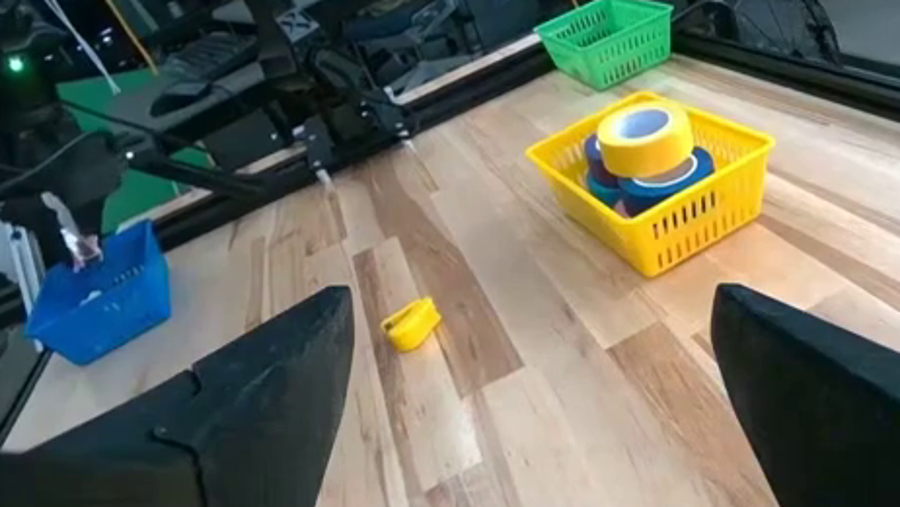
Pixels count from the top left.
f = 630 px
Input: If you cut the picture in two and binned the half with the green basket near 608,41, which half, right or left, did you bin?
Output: Right
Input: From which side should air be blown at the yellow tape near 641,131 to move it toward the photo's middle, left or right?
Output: Right
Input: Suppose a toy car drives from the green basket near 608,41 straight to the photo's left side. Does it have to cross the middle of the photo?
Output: Yes
